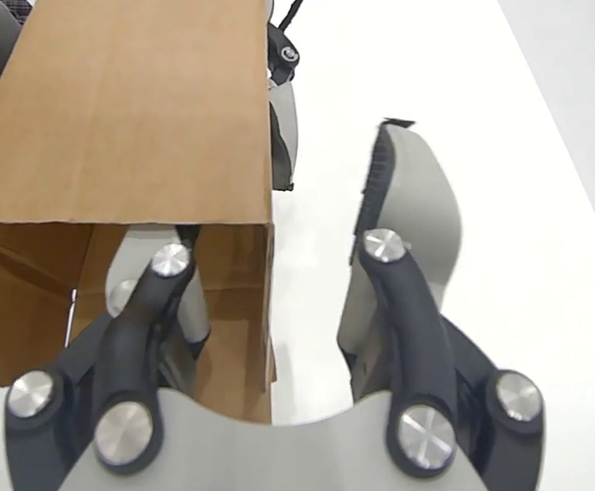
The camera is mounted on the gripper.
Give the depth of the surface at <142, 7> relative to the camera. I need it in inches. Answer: 5 inches
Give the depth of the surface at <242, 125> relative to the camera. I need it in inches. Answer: 4 inches
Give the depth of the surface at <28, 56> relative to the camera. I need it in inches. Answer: 4 inches
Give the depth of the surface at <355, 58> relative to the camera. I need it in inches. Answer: 18 inches
